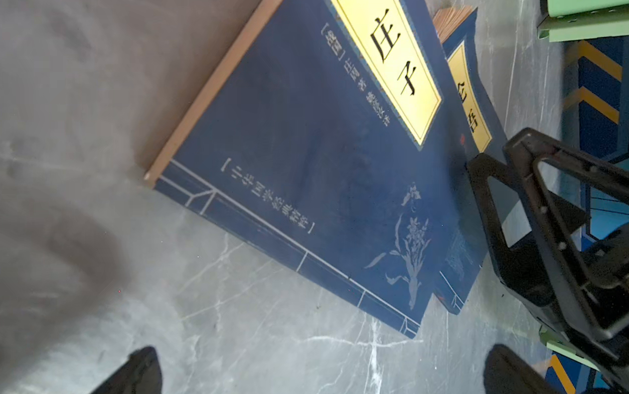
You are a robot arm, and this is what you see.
Compare the depth of the point at (533, 82) and the point at (579, 128). Which is farther?
Answer: Looks like the point at (579, 128).
nearer the camera? the point at (456, 368) or the point at (244, 277)
Answer: The point at (244, 277) is in front.
What depth would a depth sensor at the camera report for the point at (71, 314) in centimetres?
Answer: Approximately 10.6 cm.
